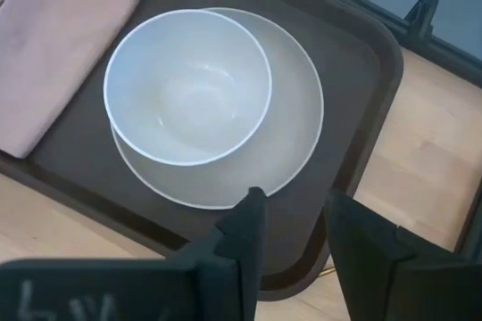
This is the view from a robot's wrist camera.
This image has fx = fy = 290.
Where would you grab the pink napkin at (45,37), its right or left side, to pull it out toward the nearest side edge of the image?
1) right
2) left
2)
Which vertical line of a 3x3 composition grid lies farther from the pink napkin at (45,37): right or left?
1) right
2) left
1)
